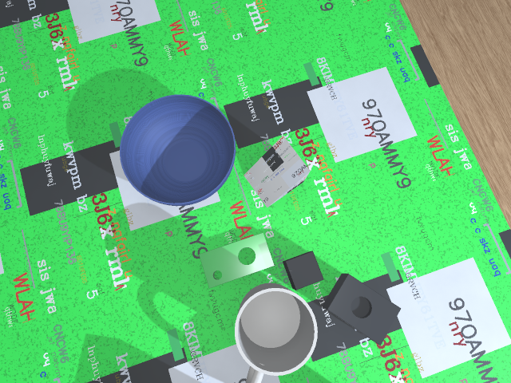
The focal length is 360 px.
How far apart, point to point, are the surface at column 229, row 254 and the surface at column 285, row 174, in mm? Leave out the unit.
121

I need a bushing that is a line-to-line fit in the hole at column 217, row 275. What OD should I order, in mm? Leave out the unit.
11

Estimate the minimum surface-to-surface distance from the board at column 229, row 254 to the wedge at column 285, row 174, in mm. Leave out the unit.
34

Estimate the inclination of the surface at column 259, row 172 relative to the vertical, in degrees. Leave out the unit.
46

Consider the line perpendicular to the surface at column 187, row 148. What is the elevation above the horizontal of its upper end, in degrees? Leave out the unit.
90

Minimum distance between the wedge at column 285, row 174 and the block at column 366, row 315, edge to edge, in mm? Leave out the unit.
122

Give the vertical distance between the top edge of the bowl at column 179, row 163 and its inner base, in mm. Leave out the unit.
55

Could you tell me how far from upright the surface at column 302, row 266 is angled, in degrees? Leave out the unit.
90

